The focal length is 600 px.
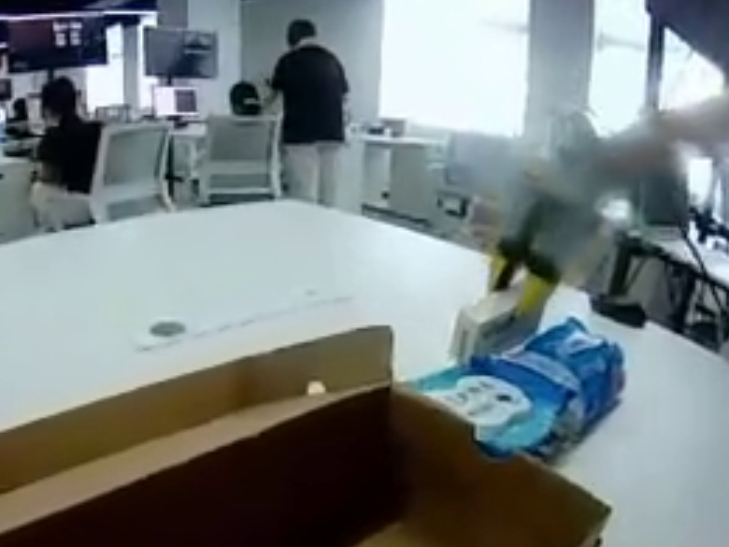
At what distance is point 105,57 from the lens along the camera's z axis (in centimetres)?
308.9

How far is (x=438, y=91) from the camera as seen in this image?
5.069 metres

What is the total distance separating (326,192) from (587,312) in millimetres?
3035

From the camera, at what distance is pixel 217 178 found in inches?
131.43

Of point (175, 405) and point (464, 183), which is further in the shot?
point (464, 183)

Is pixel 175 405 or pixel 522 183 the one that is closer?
pixel 175 405

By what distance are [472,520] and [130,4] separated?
685.8 cm

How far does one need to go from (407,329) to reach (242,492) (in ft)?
1.400

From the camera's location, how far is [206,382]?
0.432m

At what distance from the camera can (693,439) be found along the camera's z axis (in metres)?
0.540

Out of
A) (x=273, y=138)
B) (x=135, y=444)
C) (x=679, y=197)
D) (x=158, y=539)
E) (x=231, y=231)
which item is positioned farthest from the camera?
(x=273, y=138)

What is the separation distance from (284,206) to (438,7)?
442.3 cm

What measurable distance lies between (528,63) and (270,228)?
4.173 metres

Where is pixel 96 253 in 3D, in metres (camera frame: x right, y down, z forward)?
(-0.418, -0.046, 0.880)

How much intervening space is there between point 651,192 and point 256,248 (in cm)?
76.9

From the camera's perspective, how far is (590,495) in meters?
0.266

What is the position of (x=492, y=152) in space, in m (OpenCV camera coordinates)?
(0.978, -0.941, 4.373)

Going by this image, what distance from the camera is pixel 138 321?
2.053 feet

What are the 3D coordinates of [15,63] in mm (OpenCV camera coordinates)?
(-1747, -1291, 2710)

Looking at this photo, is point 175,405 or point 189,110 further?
point 189,110

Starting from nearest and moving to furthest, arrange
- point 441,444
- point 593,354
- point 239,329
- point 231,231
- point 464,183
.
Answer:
point 441,444, point 593,354, point 239,329, point 231,231, point 464,183

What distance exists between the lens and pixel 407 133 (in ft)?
17.185

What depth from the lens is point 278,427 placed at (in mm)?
287
